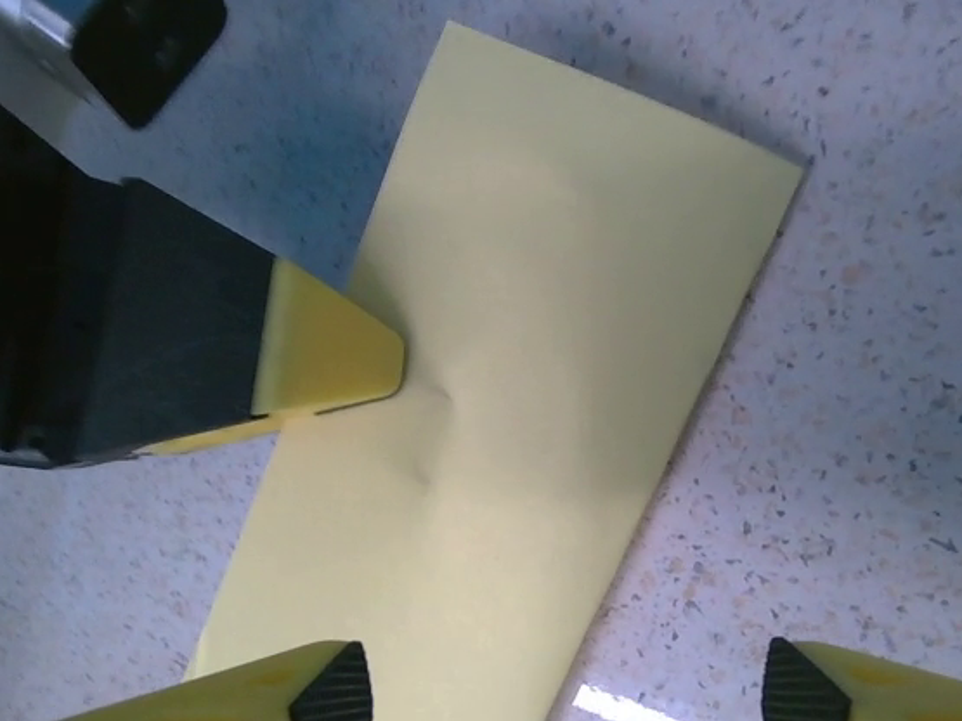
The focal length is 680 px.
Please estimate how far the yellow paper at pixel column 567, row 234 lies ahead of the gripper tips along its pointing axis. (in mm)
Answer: 103 mm
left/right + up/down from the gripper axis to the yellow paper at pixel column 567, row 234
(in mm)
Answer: Right: 1 mm and up: 40 mm
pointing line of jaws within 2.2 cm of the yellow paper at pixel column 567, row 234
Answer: No
